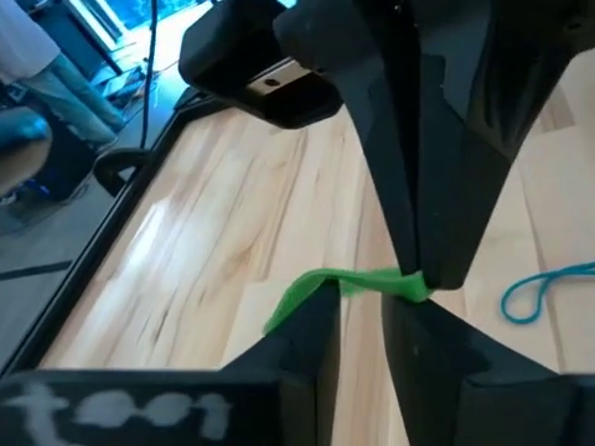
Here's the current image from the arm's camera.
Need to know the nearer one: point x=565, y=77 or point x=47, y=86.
Point x=565, y=77.
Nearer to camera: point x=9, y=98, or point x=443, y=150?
Point x=443, y=150.
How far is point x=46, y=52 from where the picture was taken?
~2.77 metres.
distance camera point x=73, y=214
~2.89 metres.
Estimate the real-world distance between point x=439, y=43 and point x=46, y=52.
~3.34 metres.
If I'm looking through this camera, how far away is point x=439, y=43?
~0.08 metres.
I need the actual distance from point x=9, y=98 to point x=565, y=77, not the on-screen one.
~3.53 metres.
